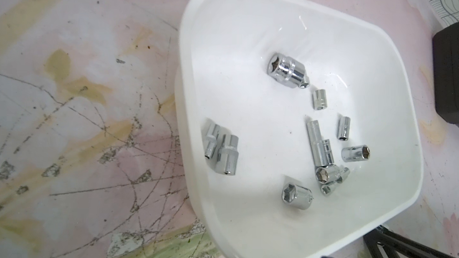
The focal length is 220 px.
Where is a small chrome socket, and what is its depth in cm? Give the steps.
Pixel: (298, 197)
Endpoints: (282, 191), (312, 201)
Size in the image = √((312 − 282)² + (201 − 191)²) = 32 px
Real size ≈ 3.0 cm
Depth = focal length × real size ÷ size in the image = 220 × 3.0 ÷ 32 = 20.6 cm
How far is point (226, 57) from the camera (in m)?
0.190
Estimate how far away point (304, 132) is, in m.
0.228
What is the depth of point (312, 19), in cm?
17.7
